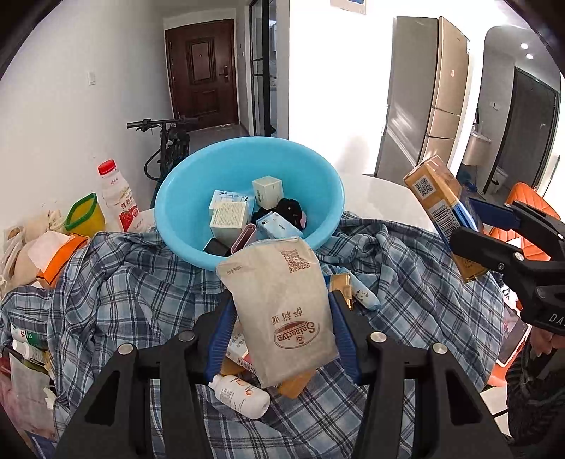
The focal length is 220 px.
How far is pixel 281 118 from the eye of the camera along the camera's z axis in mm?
1566

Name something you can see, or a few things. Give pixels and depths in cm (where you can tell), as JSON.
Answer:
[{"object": "red-capped drink bottle", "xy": [116, 197], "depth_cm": 34.2}, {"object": "yellow cup", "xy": [85, 215]}, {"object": "white bottle", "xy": [244, 395], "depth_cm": 18.6}, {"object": "plaid shirt", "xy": [123, 282], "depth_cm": 25.9}, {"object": "bicycle", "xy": [169, 141]}, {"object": "small tube", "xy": [365, 294], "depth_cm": 28.2}]

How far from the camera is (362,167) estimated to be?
1986 millimetres

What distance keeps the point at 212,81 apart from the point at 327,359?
4.22 m

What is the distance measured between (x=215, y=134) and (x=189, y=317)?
12.114 ft

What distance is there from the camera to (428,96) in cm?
107.7

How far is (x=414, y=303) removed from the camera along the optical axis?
310 millimetres

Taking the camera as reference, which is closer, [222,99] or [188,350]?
[188,350]

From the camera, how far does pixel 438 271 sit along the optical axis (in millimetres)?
326

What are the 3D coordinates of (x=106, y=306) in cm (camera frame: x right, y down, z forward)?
(-27.9, 10.8, 24.7)

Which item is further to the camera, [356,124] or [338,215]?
[356,124]

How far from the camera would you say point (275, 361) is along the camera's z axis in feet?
0.31

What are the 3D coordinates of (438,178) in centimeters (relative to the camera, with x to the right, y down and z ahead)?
(9.5, -3.7, 10.4)

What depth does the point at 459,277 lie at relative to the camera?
1.082 feet

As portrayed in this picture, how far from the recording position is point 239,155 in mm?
424

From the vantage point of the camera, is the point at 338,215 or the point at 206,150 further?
the point at 206,150

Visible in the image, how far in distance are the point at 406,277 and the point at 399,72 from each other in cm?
184.6

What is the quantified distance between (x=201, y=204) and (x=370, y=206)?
0.40 metres
